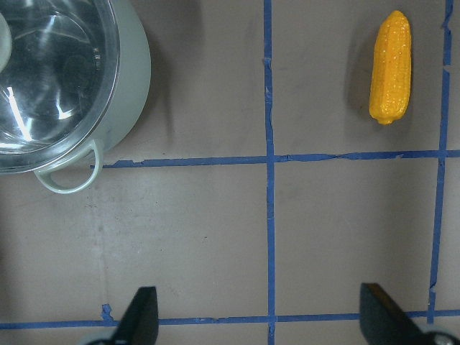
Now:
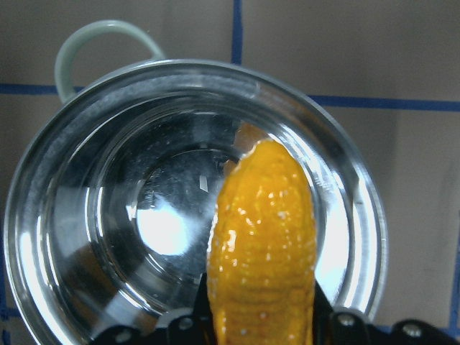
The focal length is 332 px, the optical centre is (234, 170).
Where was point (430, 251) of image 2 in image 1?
[243, 92]
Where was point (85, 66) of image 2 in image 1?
out of view
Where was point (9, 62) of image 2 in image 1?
out of view
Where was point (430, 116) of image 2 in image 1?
out of view
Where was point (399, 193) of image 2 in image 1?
[212, 48]
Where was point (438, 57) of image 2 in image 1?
out of view
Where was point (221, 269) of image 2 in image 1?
moved
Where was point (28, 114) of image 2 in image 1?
out of view
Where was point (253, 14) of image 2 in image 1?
out of view
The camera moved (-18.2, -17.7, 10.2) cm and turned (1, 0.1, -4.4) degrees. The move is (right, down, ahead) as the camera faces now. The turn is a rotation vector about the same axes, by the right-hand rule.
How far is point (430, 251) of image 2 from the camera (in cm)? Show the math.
Same point in image 1: (243, 92)
Lens distortion: small
Without the rotation = (243, 92) rotated by (-1, -0.1, 4.4) degrees = (248, 99)
Disparity in x = 248 - 430 = -182 px
Pixels from centre = 248 - 234 = 14 px
Depth = (focal length * move right - pixels from centre * move ahead) / disparity = (332 * (-18.2) - 14 * 10.2) / (-182) = (-6042.4 - 142.8) / (-182) = -6185.2 / (-182) = 34.0 cm
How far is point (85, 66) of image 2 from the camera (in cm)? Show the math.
Same point in image 1: out of view, so can't triangulate
Depth by eye ≈ 32.3 cm
